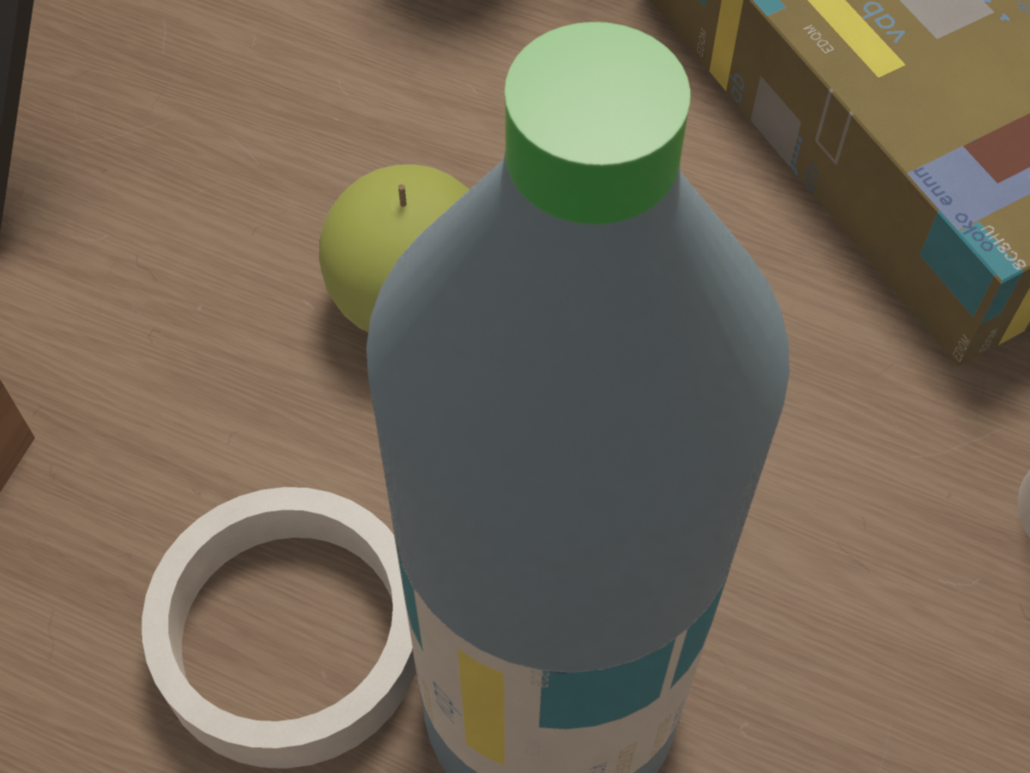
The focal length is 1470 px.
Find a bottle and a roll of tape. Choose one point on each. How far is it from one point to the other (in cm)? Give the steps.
Bottle: pixel (572, 420), depth ~ 27.0 cm
Roll of tape: pixel (223, 544), depth ~ 52.1 cm
Gap across the image ~ 12.4 cm
Depth gap = 52.1 - 27.0 = 25.1 cm
Straight-line distance = sqrt(gap across the image**2 + depth gap**2) = sqrt(12.4**2 + 25.1**2) = 28.0 cm
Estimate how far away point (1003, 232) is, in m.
0.53
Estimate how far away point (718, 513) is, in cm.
29.8
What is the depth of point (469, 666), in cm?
37.0
